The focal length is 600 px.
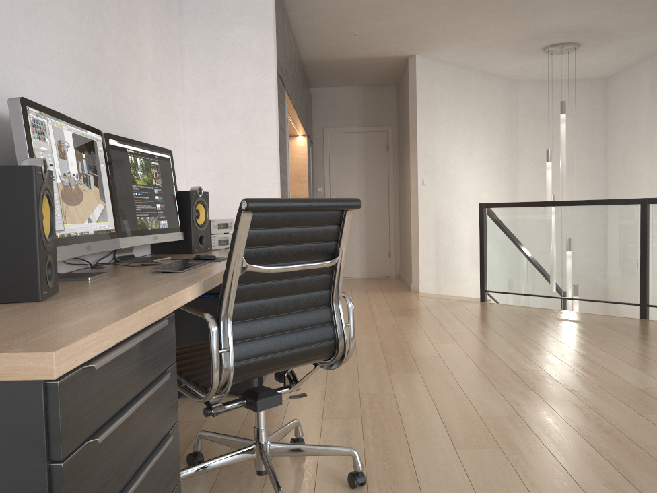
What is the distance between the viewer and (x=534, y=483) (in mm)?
2055

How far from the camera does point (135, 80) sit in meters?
2.99

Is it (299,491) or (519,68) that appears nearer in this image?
(299,491)

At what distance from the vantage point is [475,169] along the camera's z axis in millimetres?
7612

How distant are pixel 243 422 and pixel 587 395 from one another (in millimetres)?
1705

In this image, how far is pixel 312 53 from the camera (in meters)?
6.57

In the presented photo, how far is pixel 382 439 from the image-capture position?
249cm

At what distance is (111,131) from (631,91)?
6.99 meters

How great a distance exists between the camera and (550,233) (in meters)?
5.51

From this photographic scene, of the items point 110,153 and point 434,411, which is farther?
point 434,411

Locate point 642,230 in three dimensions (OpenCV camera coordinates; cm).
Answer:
(259, -13, 491)

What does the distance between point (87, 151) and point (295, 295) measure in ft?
3.00

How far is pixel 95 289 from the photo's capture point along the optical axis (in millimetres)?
1670

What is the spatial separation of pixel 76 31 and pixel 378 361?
8.18ft

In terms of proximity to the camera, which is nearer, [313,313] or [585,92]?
[313,313]

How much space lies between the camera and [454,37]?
6.07 metres

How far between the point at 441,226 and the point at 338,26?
2687 mm

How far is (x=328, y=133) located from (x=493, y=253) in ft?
11.1

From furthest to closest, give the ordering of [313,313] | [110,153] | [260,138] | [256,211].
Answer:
[260,138] → [110,153] → [313,313] → [256,211]

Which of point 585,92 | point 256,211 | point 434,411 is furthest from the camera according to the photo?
point 585,92

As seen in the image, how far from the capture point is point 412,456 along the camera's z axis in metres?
2.31

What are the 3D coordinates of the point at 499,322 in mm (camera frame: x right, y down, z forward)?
(1418, 632, 4934)

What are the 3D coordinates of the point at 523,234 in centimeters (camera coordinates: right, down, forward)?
(187, -11, 571)
